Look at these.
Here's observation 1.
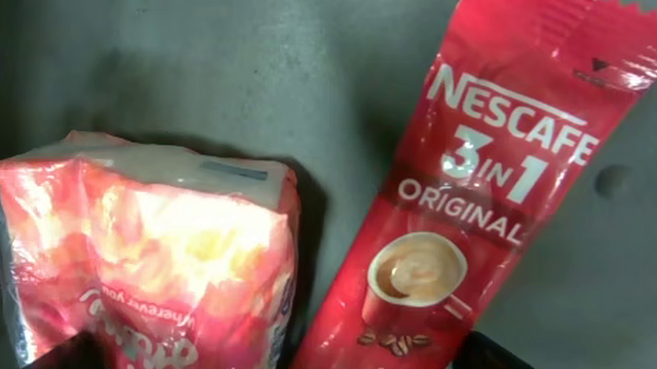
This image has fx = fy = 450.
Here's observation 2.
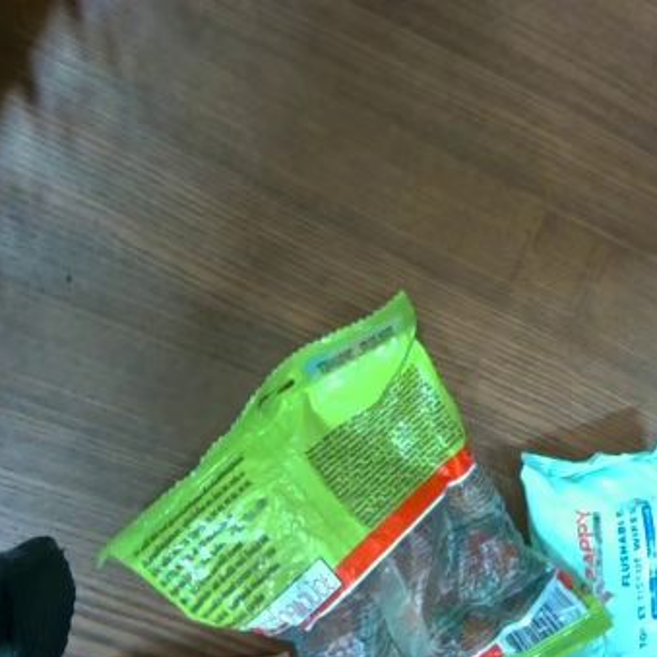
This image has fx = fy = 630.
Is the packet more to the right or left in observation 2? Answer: right
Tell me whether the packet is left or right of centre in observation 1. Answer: left
